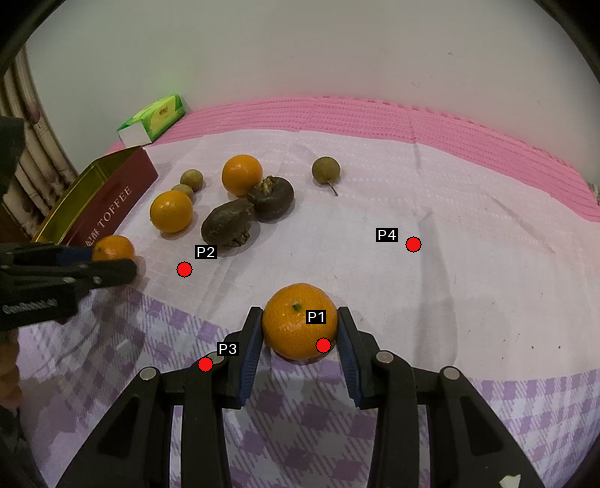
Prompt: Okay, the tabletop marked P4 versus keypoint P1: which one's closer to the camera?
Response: keypoint P1

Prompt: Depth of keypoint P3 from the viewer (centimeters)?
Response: roughly 7 centimeters

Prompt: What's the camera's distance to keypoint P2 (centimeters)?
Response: roughly 16 centimeters

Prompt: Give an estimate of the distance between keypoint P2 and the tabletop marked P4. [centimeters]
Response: roughly 17 centimeters

